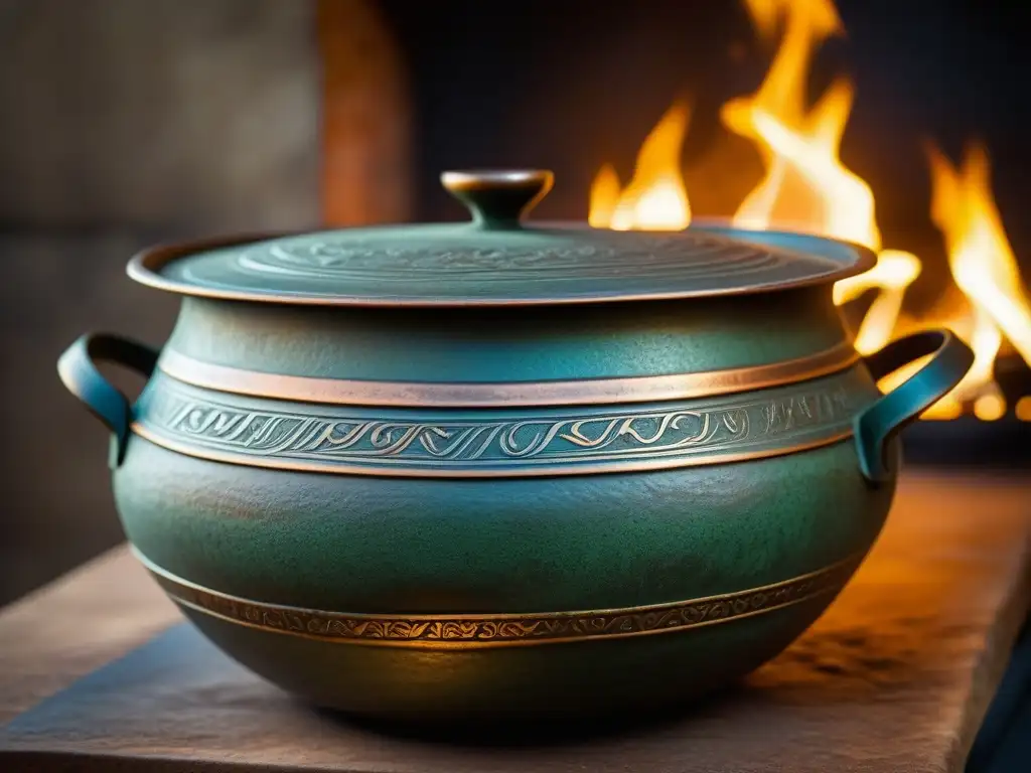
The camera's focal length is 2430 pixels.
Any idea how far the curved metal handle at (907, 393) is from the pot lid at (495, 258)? 0.158 m.
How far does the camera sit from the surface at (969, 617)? 1.048 m.
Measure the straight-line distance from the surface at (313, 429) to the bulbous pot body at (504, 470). 0.071 m.
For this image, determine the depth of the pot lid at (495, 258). 0.889 m.
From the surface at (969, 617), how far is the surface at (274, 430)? 0.354 m.
